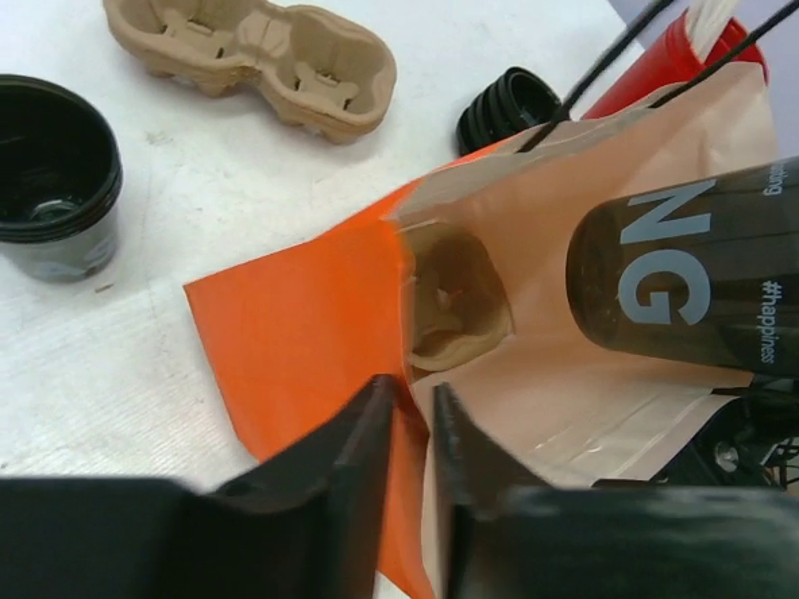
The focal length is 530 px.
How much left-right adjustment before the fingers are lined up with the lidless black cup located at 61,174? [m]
left: 0.232
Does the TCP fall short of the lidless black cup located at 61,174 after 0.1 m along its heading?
yes
